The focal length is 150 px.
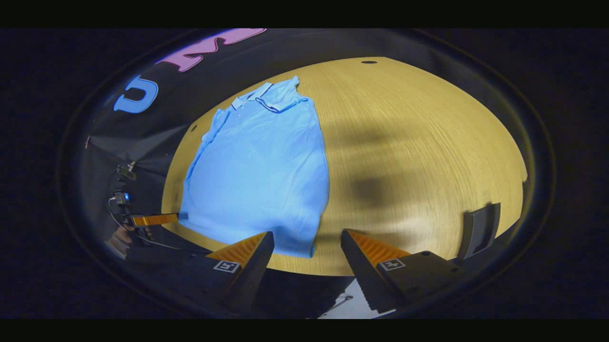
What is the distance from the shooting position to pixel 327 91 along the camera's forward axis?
0.261 meters

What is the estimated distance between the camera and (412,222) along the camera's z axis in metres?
0.135

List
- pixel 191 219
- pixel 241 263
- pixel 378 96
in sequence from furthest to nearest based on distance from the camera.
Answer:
1. pixel 191 219
2. pixel 378 96
3. pixel 241 263

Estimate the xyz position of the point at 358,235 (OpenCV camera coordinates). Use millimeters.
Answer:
(55, 62, 132)

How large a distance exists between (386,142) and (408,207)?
110 millimetres

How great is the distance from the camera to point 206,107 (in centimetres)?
53.2

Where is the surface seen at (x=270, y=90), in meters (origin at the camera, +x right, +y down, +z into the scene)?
(-0.112, -0.335, 0.354)

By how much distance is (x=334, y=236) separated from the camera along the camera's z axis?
17.0 centimetres

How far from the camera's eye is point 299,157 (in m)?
0.225

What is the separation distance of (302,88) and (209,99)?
1.970 ft

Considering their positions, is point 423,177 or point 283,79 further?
point 283,79

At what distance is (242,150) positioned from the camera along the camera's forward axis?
0.943ft

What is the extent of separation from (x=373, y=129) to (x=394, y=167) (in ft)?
0.253

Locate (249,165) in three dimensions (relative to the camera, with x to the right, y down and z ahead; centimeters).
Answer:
(-10.8, -3.8, 26.2)

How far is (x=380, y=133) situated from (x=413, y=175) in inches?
3.54

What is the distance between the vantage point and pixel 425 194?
0.137 meters

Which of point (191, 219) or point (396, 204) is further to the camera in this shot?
point (191, 219)

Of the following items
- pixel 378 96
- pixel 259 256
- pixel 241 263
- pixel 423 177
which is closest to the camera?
pixel 241 263

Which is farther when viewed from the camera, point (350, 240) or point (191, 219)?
point (191, 219)

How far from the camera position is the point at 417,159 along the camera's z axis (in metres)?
0.153

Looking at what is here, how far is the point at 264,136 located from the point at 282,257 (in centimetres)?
25.7

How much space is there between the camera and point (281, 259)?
183mm

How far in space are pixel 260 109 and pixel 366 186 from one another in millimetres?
346
